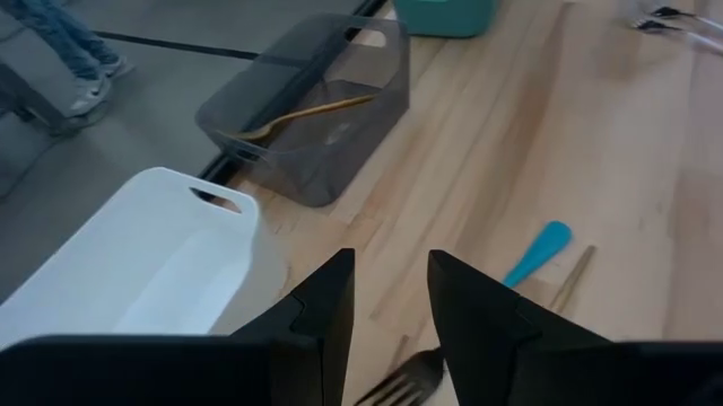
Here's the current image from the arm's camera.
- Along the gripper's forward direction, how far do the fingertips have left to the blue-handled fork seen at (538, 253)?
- About 15 centimeters.
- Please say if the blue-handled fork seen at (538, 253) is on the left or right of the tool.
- Hmm, right.
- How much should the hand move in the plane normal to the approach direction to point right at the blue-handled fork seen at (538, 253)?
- You'd move 12 centimeters right and 7 centimeters down.
